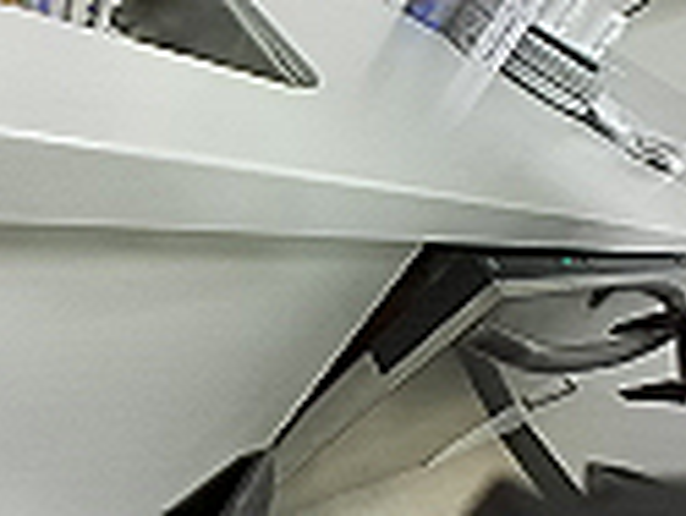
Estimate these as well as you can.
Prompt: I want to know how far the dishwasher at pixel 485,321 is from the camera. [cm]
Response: 44.5cm from the camera.

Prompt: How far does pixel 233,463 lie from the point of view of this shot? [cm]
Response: 12.1cm, roughly.

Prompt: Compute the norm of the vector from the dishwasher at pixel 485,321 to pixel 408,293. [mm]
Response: Roughly 73mm in a straight line.

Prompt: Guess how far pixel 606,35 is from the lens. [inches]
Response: Around 38.0in.

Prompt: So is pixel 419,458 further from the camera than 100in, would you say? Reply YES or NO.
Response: NO

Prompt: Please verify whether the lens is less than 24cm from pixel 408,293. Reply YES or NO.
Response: NO

